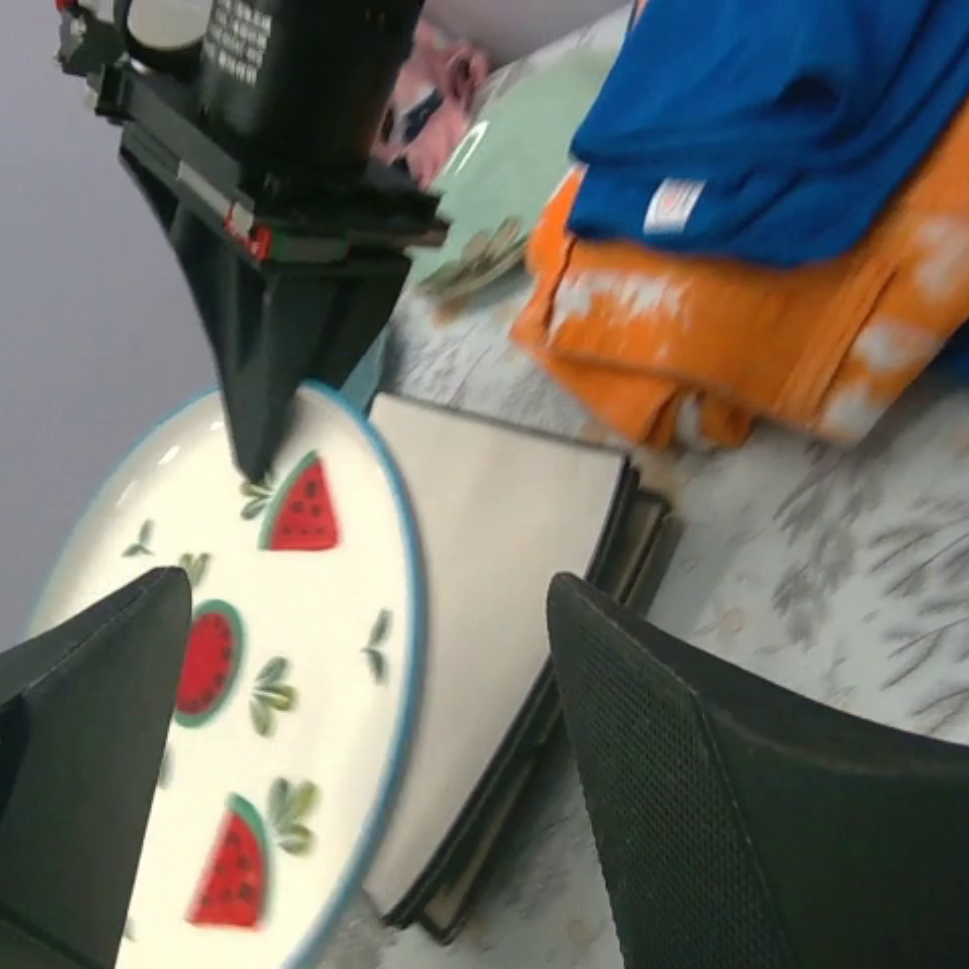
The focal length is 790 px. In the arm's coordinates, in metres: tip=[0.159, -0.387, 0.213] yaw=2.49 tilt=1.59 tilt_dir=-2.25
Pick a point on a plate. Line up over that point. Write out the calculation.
Plate: pixel (301, 665)
Going straight down, the gripper lands at: (827, 828)
Gap right in the image ~ -0.067 m
Gap up in the image ~ 0.024 m
Image right, in the arm's axes = (cos(yaw), sin(yaw)) = (cos(2.49), sin(2.49)) = (-0.795, 0.606)
Image up, in the arm's axes = (-sin(yaw), cos(yaw)) = (-0.606, -0.795)
Move = gap right * image right + gap up * image up = -0.067 * (-0.795, 0.606) + 0.024 * (-0.606, -0.795) = (0.039, -0.060) m
New position = tip + move = (0.159, -0.387) + (0.039, -0.060) = (0.198, -0.447) m
Distance to move = sqrt(0.039**2 + (-0.060)**2) = 0.072 m
Lined up to begin with (within 0.02 m)? 0.072 >= 0.02, so no
